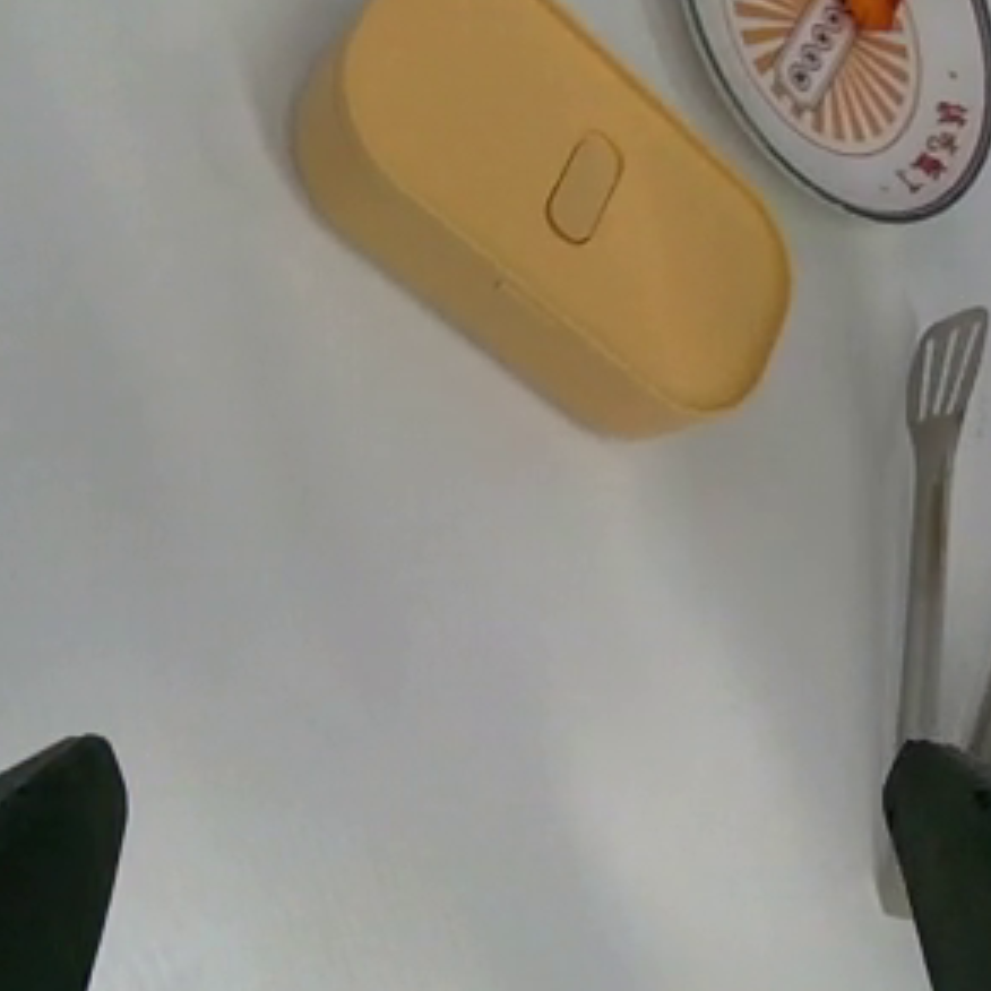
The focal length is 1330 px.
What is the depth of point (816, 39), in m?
0.60
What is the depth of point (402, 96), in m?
0.42
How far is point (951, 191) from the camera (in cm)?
61.2
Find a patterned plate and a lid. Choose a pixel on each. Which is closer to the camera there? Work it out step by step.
Patterned plate: pixel (877, 120), depth ≈ 61.4 cm
Lid: pixel (493, 110), depth ≈ 44.1 cm
Depths: 44.1 < 61.4
Closer to the camera: lid
